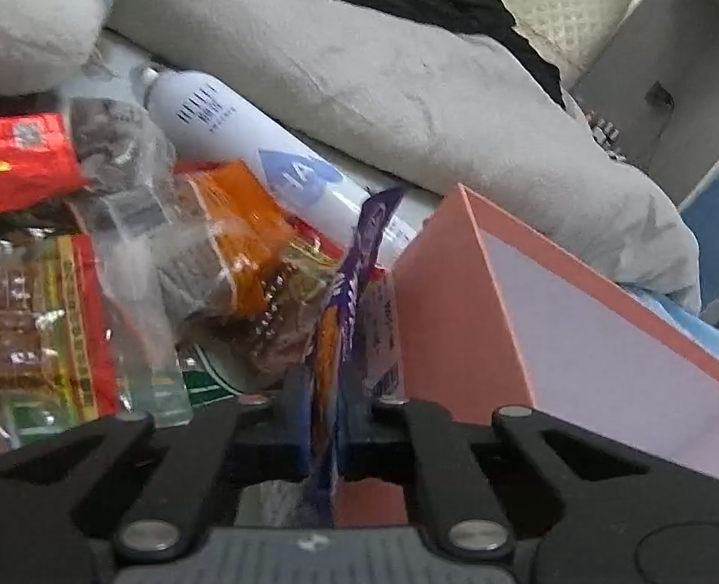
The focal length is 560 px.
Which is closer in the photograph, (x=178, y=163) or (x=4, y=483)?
(x=4, y=483)

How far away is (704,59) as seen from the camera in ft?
5.72

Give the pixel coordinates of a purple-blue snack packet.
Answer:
[333, 347]

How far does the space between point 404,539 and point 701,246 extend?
6.369 feet

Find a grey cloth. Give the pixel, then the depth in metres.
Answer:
(343,61), 0.477 metres

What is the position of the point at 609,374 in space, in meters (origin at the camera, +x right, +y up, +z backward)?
(0.171, -0.059, -0.354)

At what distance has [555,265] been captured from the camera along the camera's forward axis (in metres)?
0.30

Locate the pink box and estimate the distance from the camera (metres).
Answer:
(572,304), 0.316 metres

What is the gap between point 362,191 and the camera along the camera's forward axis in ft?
1.12

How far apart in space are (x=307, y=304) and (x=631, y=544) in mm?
217

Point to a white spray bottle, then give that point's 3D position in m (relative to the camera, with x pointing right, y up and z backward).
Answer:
[230,114], at (-0.079, 0.109, -0.325)

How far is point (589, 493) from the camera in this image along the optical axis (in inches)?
2.58

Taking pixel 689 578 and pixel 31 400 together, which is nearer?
pixel 689 578

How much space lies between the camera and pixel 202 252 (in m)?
0.23

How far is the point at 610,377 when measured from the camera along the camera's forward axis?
1.169 ft

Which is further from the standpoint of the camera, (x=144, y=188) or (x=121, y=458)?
(x=144, y=188)

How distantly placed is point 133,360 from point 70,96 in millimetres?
234

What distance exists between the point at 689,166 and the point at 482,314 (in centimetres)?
196.4

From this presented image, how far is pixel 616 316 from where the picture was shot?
0.33 metres

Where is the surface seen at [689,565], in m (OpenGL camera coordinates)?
(0.037, -0.031, -0.049)

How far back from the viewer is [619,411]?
0.38m
